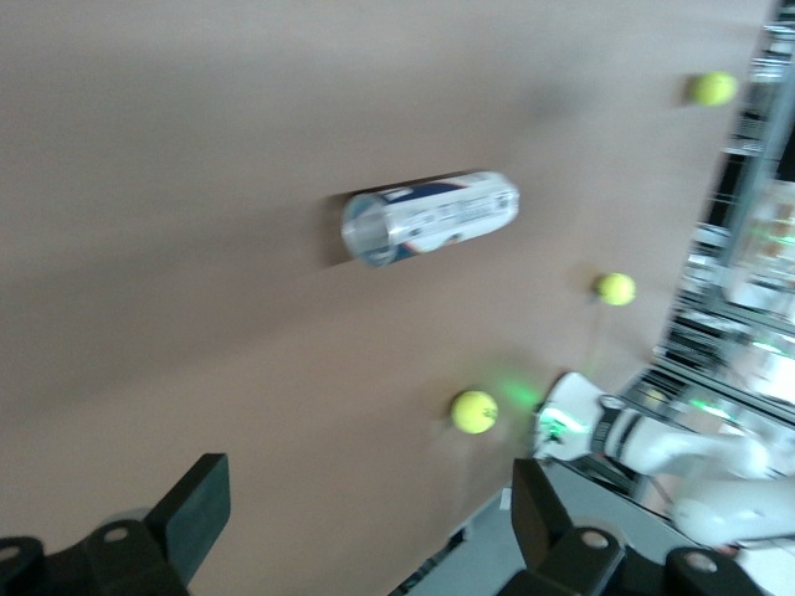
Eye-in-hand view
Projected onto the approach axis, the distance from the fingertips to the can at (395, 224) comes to 31.3 centimetres.
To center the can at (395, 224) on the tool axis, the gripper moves 0.4 centimetres right and 11.2 centimetres up.
